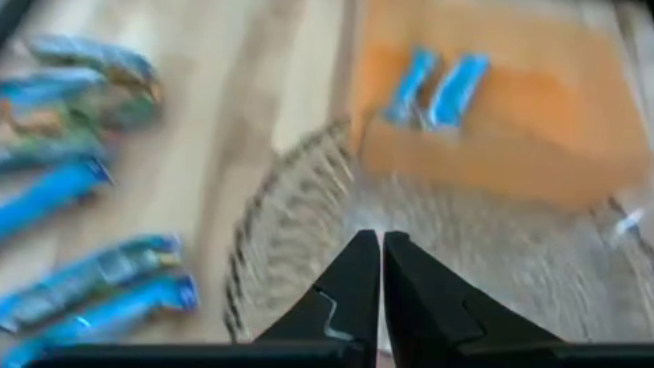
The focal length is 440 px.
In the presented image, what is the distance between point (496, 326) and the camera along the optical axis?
0.061 m

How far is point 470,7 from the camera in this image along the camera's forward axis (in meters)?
0.448

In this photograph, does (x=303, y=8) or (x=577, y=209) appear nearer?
(x=577, y=209)

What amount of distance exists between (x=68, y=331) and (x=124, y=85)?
21.1 cm

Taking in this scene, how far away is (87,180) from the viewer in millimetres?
352

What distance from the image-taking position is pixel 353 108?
433mm

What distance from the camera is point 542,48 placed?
0.469 meters

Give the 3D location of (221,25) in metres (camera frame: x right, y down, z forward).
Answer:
(-0.112, -0.170, 0.469)

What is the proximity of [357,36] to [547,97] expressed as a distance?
21.6cm

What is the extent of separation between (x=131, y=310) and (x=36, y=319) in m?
0.063

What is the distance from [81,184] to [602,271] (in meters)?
0.437

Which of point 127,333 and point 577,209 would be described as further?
point 577,209

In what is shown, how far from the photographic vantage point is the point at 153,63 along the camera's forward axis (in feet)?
1.429

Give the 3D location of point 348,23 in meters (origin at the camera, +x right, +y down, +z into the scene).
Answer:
(0.024, -0.180, 0.490)

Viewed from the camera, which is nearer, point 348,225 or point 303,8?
point 348,225

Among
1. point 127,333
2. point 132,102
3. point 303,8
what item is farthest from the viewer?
point 303,8

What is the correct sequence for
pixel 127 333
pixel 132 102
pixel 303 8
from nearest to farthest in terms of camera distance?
pixel 127 333 → pixel 132 102 → pixel 303 8

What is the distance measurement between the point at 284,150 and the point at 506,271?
0.218 metres

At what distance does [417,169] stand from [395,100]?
69 mm

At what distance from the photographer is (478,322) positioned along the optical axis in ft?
0.205

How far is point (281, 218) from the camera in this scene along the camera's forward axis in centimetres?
36.8

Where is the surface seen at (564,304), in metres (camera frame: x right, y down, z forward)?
(0.195, 0.098, 0.355)

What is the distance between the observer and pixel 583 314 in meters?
0.353
